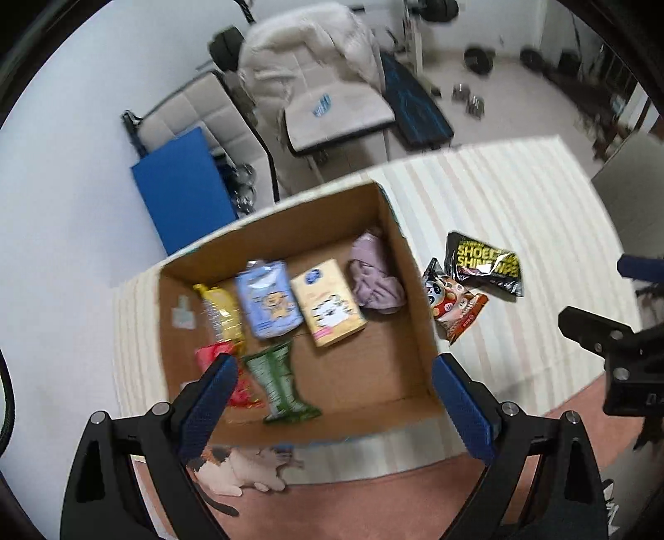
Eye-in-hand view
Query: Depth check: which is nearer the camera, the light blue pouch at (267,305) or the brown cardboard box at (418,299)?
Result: brown cardboard box
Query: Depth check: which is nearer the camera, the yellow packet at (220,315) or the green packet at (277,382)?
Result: green packet
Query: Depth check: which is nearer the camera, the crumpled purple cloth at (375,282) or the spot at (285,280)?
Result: crumpled purple cloth at (375,282)
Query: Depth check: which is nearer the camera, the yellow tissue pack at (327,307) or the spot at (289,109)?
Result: yellow tissue pack at (327,307)
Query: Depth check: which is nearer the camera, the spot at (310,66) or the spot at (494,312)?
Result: spot at (494,312)
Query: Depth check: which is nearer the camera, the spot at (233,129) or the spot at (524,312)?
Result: spot at (524,312)
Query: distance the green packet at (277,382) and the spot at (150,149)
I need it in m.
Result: 0.937
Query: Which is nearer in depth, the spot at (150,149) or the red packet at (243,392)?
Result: red packet at (243,392)
